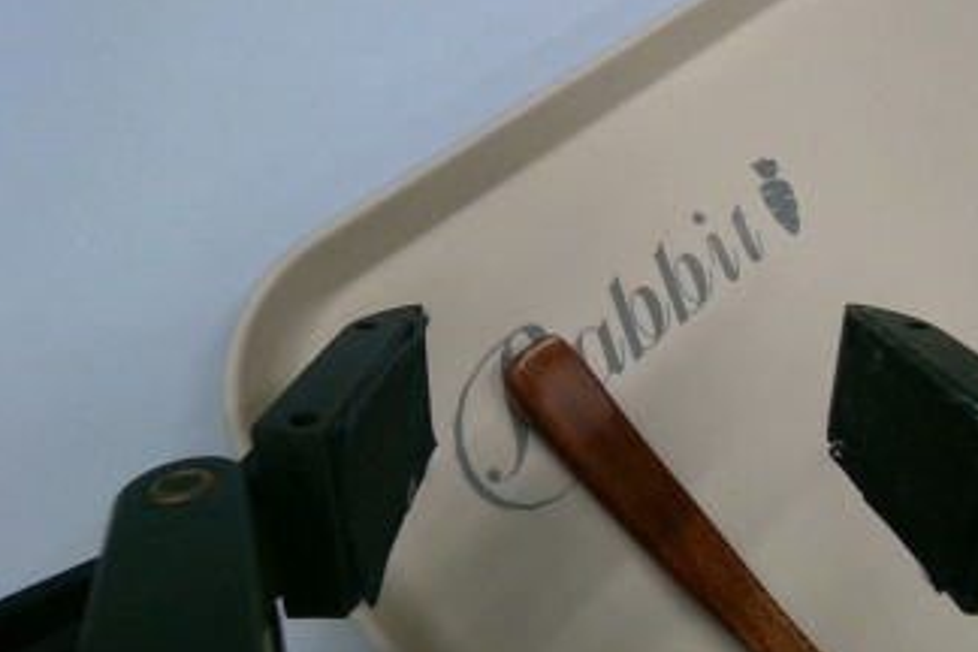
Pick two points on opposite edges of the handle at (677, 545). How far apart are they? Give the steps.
Real size ~ 1.3 cm
Edges: (657, 563), (708, 520)
Size in the image = sqrt((708 - 657)**2 + (563 - 520)**2) = 67 px
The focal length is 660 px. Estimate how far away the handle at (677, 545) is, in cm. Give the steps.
Distance from the camera = focal length * real size / size in the image = 660 * 1.3 / 67 = 12.8 cm
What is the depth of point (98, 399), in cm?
12.4
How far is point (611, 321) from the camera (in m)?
0.141
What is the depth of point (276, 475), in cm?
7.0
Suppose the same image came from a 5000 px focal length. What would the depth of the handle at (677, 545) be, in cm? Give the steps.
Distance from the camera = focal length * real size / size in the image = 5000 * 1.3 / 67 = 97.0 cm
